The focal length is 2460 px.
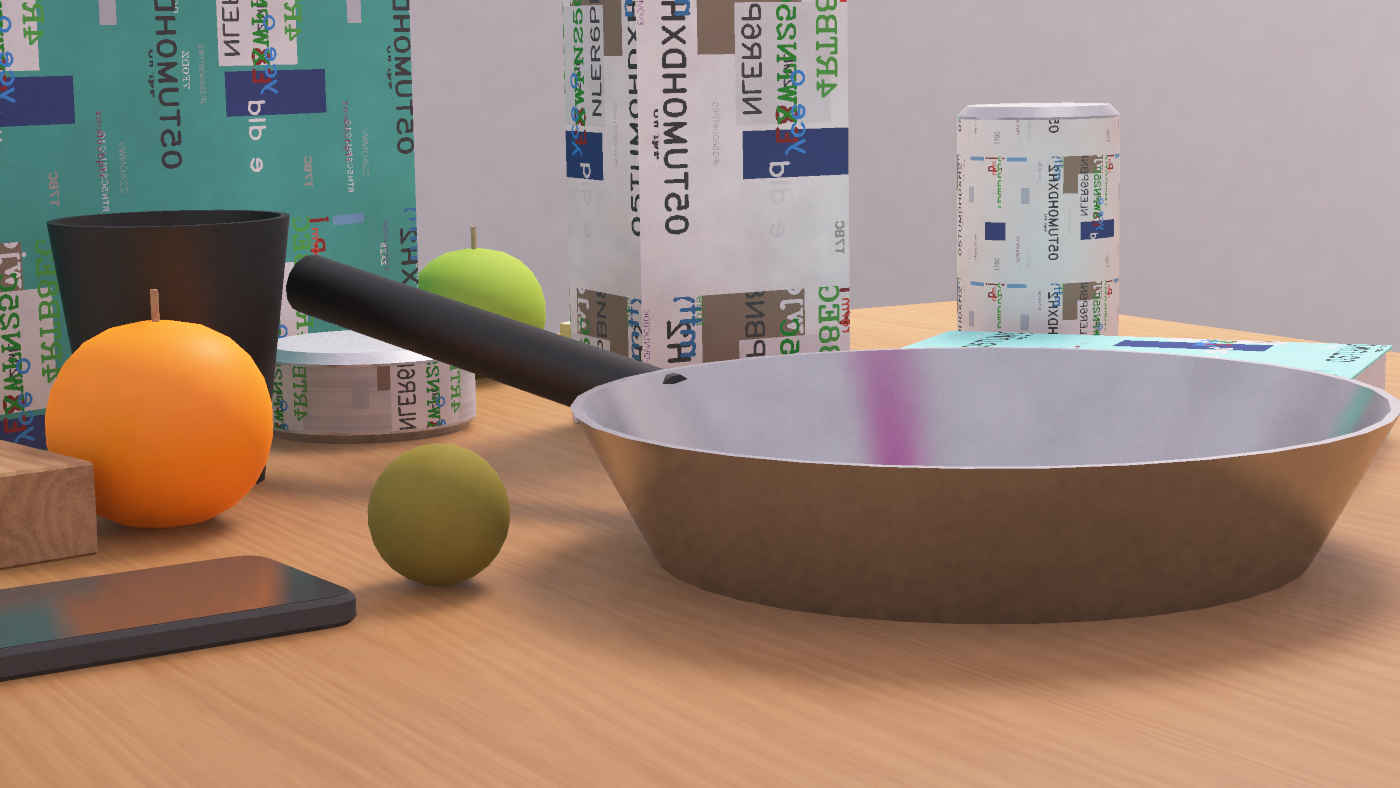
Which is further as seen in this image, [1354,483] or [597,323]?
[597,323]

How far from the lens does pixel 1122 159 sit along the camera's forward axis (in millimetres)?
3838

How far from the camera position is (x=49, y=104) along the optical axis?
923mm

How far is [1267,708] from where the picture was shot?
0.551 m

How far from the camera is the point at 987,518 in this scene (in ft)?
2.013

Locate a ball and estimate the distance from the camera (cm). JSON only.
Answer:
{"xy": [438, 514], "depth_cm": 66.9}

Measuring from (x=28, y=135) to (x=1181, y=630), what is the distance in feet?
1.637

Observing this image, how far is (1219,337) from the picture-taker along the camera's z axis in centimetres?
122.0

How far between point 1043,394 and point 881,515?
221mm

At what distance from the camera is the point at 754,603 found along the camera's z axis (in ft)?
2.172

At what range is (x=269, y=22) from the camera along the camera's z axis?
1002mm

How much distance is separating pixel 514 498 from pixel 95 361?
14.7 centimetres

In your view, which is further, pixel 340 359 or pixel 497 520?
pixel 340 359

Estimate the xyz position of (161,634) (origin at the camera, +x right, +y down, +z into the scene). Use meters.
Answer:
(-0.134, 0.060, 0.613)

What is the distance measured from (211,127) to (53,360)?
118mm

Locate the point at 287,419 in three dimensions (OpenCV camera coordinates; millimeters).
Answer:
(-158, 10, 942)

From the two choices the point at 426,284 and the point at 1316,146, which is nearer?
the point at 426,284

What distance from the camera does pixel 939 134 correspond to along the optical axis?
407.7cm
